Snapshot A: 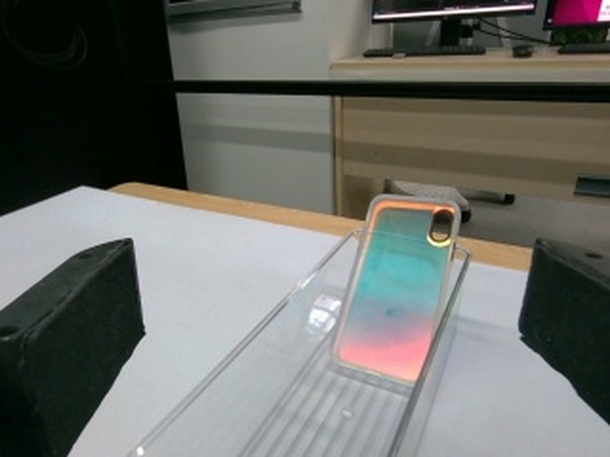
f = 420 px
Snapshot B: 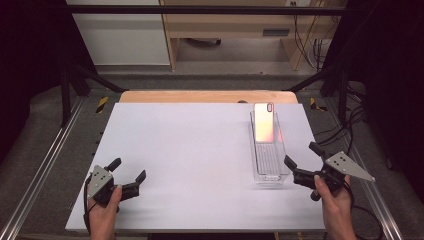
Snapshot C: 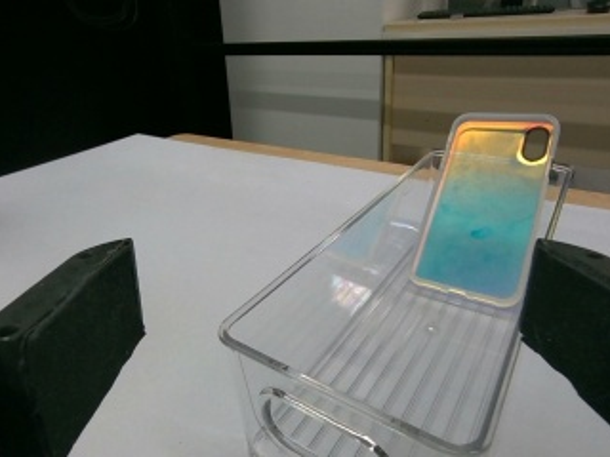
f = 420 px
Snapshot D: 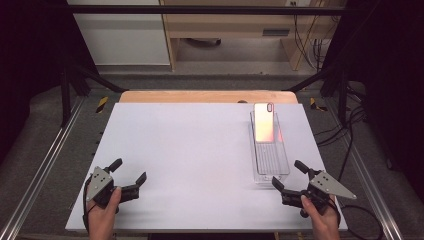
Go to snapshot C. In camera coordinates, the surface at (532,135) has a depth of 30.9cm.
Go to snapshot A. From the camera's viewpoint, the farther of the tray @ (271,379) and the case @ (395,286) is the case.
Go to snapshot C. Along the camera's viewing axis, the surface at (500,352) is 23.7cm out.
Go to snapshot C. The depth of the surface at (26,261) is 35.5cm.
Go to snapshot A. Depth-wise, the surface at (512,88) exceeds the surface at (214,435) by 76.7cm.
